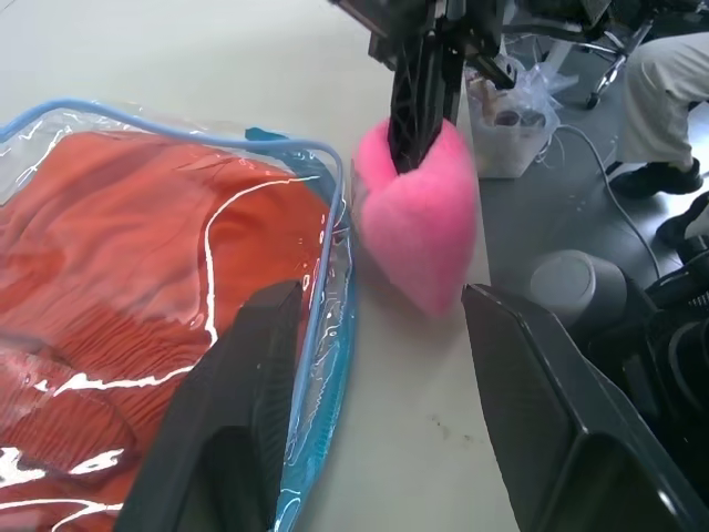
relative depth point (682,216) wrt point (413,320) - 106.7cm
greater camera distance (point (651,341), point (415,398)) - Point (651,341)
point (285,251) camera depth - 21.7cm
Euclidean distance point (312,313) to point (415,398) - 6.1cm
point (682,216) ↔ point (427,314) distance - 143.4cm
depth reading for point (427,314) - 22.1cm
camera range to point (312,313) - 20.5cm
